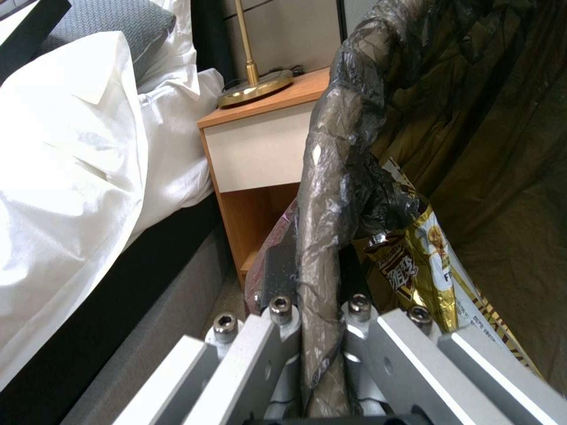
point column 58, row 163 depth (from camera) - 42.8 cm
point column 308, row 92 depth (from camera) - 65.3 cm
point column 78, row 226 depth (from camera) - 44.2 cm
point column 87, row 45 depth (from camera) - 47.2 cm
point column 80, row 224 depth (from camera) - 44.4 cm
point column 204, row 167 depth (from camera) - 80.6 cm
